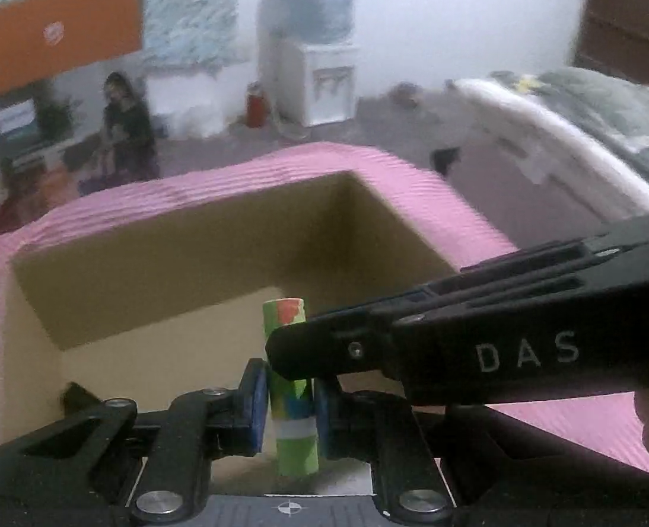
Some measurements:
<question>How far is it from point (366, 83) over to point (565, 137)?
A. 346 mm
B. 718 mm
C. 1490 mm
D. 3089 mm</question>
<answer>C. 1490 mm</answer>
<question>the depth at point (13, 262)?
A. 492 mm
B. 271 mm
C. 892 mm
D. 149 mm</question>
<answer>B. 271 mm</answer>
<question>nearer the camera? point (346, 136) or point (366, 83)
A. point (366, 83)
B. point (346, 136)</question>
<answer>B. point (346, 136)</answer>
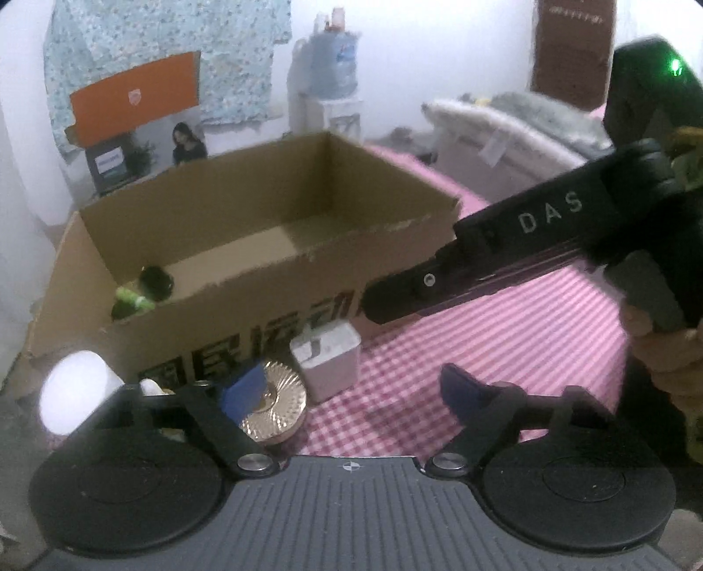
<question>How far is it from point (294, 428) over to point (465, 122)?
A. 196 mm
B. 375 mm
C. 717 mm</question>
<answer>C. 717 mm</answer>
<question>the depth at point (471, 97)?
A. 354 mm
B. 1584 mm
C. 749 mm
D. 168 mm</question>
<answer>C. 749 mm</answer>
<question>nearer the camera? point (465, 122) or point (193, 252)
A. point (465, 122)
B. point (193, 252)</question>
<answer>B. point (193, 252)</answer>
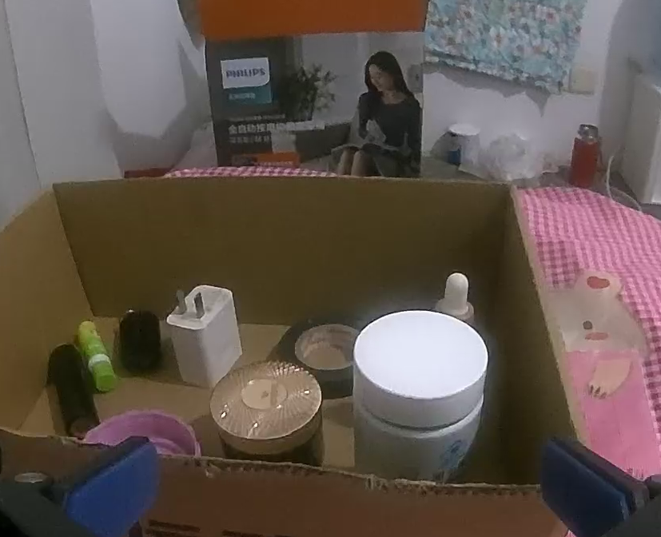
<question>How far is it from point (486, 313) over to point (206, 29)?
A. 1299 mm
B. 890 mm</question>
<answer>B. 890 mm</answer>
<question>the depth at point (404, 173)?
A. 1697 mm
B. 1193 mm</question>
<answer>B. 1193 mm</answer>
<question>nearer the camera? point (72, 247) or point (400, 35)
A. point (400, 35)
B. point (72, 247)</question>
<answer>B. point (72, 247)</answer>
